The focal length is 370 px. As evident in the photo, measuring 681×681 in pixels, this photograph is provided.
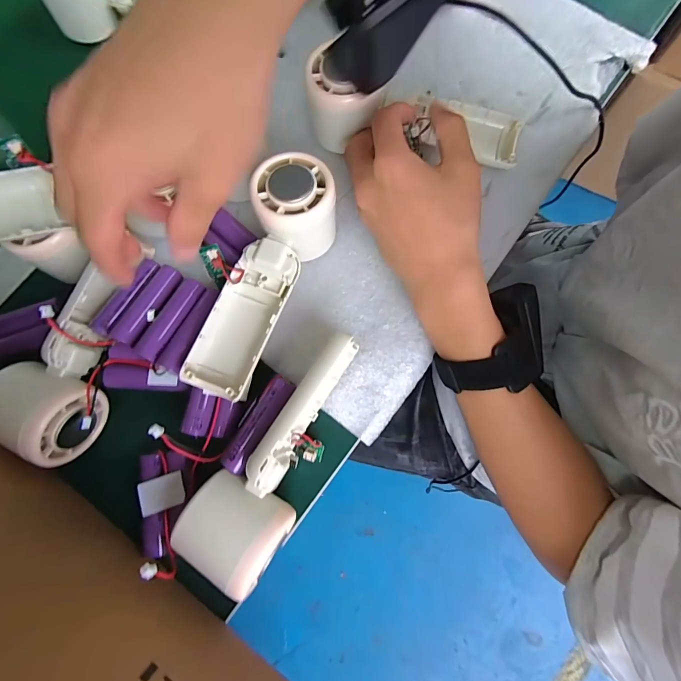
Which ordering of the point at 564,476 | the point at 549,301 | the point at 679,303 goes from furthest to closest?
the point at 549,301, the point at 564,476, the point at 679,303

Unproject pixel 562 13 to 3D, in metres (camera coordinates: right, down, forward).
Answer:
(0.193, -0.284, 0.326)

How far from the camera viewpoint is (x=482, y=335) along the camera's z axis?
236 mm

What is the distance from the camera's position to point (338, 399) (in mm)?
269

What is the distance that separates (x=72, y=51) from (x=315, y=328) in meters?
0.38

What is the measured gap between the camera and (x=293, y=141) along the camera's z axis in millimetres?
317

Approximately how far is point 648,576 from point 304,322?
24.7 cm

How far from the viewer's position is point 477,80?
0.32 meters

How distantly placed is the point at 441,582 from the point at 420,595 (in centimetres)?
5.8

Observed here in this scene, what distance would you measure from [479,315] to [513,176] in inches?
5.28

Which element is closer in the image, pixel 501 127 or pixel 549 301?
pixel 501 127

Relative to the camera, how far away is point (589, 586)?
0.23 m

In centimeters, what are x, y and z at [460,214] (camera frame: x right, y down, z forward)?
(7.3, -7.7, 22.9)

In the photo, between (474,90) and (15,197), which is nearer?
(15,197)

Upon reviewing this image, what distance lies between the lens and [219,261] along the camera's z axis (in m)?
0.26

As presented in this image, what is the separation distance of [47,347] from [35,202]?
0.330 feet

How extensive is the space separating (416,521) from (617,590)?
0.78 meters

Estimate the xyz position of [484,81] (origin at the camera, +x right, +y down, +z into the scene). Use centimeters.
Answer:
(12.1, -21.9, 31.7)

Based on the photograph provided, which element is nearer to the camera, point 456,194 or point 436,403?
point 456,194

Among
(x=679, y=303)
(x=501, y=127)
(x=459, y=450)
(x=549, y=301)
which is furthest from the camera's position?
(x=459, y=450)

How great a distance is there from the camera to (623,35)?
0.32m

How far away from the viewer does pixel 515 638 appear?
0.86 metres

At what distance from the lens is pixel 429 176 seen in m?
0.23
